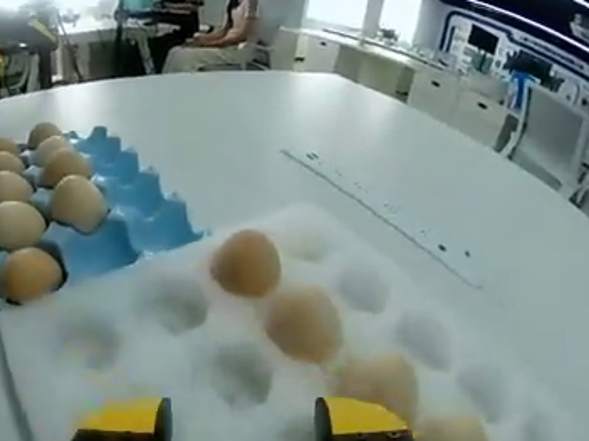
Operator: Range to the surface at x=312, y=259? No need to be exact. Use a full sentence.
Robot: The surface at x=312, y=259 sits 9 inches from the camera.
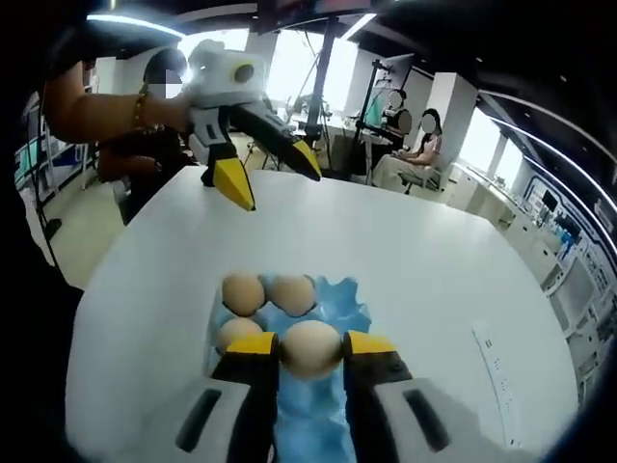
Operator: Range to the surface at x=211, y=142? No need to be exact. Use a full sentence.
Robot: The surface at x=211, y=142 sits 6 inches from the camera.
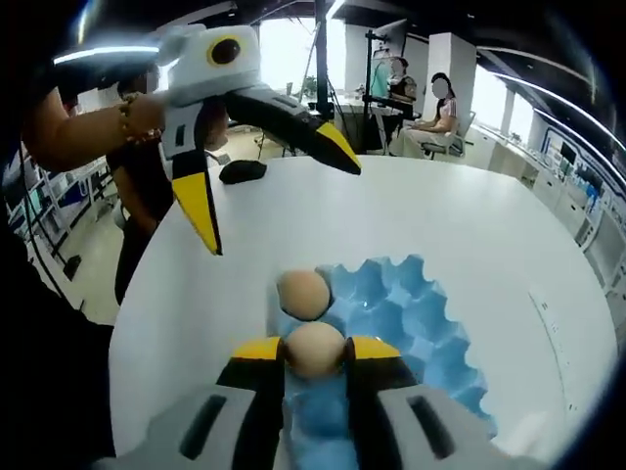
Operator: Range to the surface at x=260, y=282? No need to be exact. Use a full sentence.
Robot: The surface at x=260, y=282 sits 8 inches from the camera.
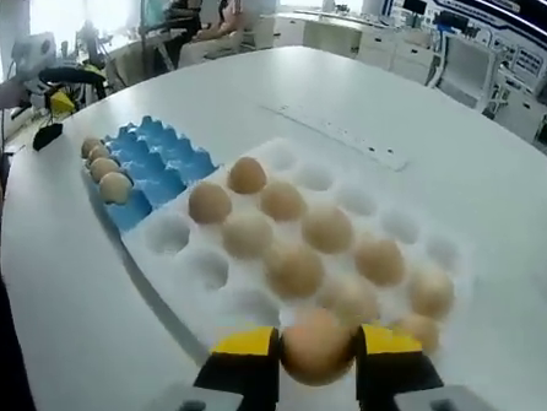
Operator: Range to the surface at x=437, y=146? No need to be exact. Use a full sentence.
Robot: The surface at x=437, y=146 sits 16 inches from the camera.
